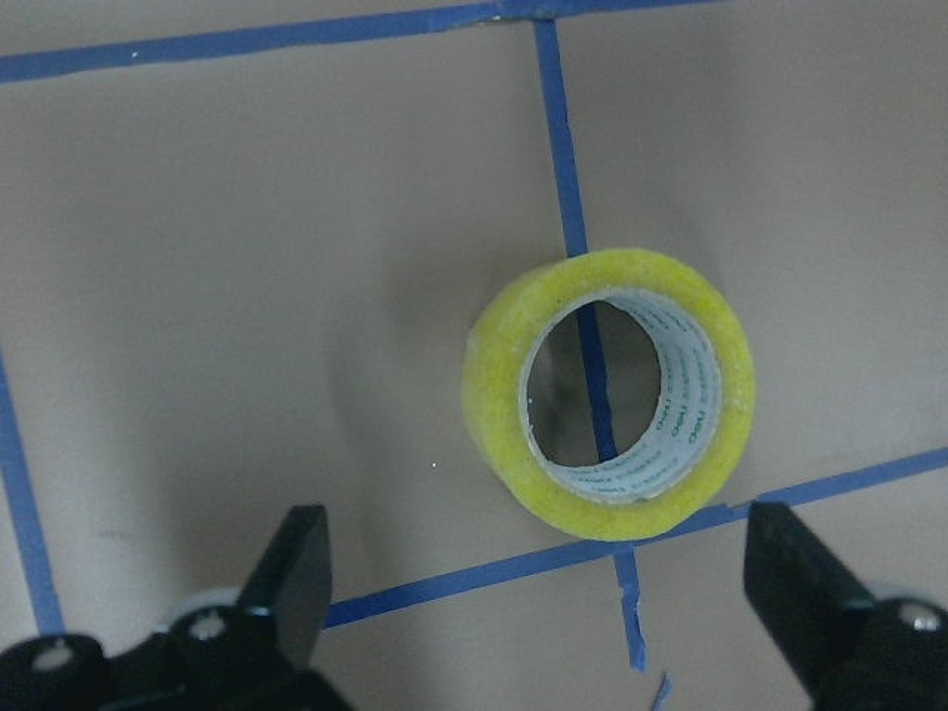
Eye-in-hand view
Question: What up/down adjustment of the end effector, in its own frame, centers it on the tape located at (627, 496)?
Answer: Down: 41 millimetres.

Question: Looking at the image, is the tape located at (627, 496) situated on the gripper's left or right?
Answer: Right.

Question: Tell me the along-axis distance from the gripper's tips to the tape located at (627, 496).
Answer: 108 millimetres.

